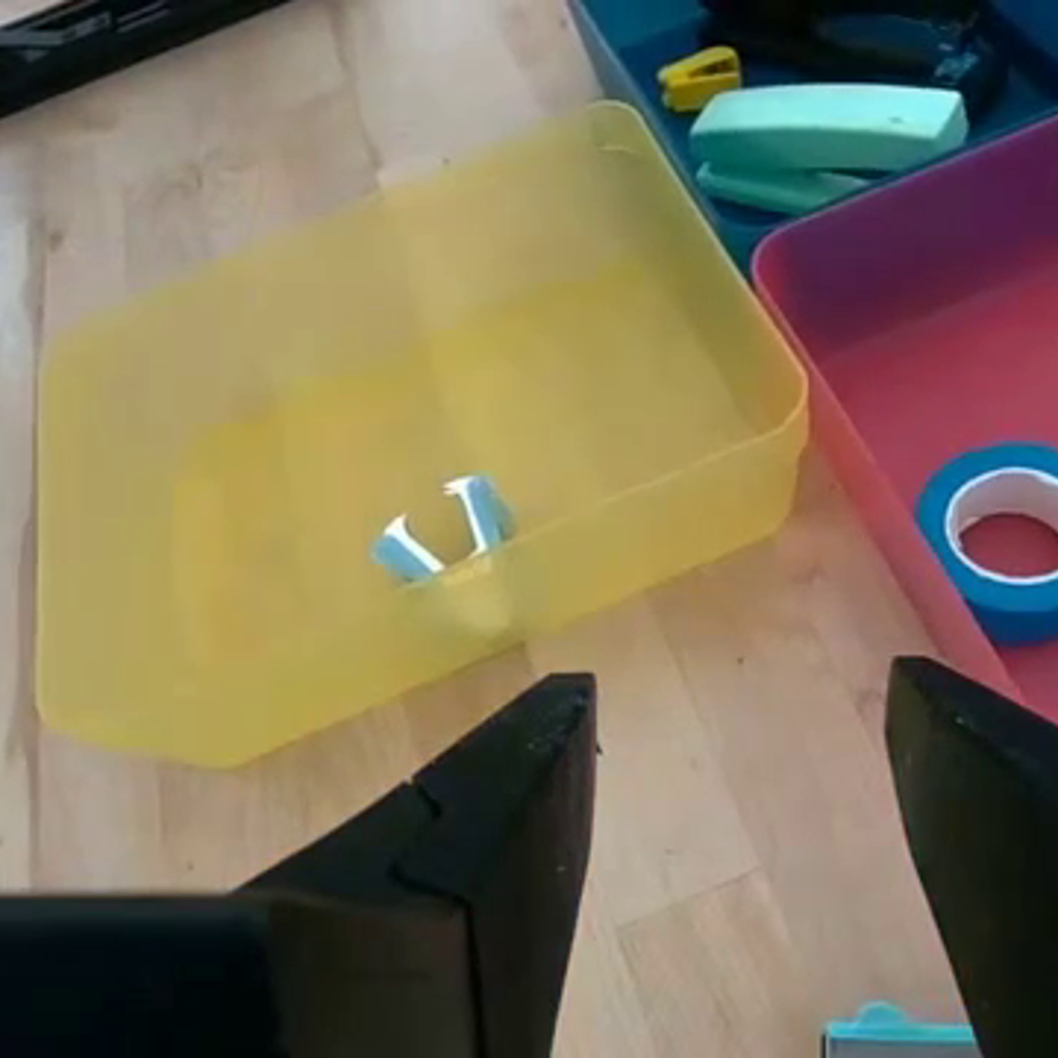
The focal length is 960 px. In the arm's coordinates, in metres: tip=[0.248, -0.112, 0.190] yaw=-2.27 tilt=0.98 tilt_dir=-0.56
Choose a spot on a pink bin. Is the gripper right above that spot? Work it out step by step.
Pink bin: at (985, 295)
Where the gripper would land: (823, 991)
Offset right in the picture ≈ 0.089 m
Offset up in the picture ≈ 0.241 m
Picture right, in the arm's axes = (cos(yaw), sin(yaw)) = (cos(-2.27), sin(-2.27)) = (-0.644, -0.765)
Picture up, in the arm's axes = (-sin(yaw), cos(yaw)) = (0.765, -0.644)
Move = offset right · picture right + offset up · picture up = 0.089 · (-0.644, -0.765) + 0.241 · (0.765, -0.644) = (0.127, -0.223) m
Target = tip + move = (0.248, -0.112) + (0.127, -0.223) = (0.375, -0.335) m
Distance to move = √(0.127² + (-0.223)²) = 0.257 m
Lined up (within 0.02 m)? 0.257 ≥ 0.02, so no
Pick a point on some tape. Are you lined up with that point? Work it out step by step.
Tape: at (1012, 480)
Where the gripper would land: (823, 991)
Offset right in the picture ≈ 0.076 m
Offset up in the picture ≈ 0.142 m
Picture right, in the arm's axes = (cos(yaw), sin(yaw)) = (cos(-2.27), sin(-2.27)) = (-0.644, -0.765)
Picture up, in the arm's axes = (-sin(yaw), cos(yaw)) = (0.765, -0.644)
Move = offset right · picture right + offset up · picture up = 0.076 · (-0.644, -0.765) + 0.142 · (0.765, -0.644) = (0.060, -0.150) m
Target = tip + move = (0.248, -0.112) + (0.060, -0.150) = (0.308, -0.262) m
Distance to move = √(0.060² + (-0.150)²) = 0.162 m
Lined up (within 0.02 m)? 0.162 ≥ 0.02, so no
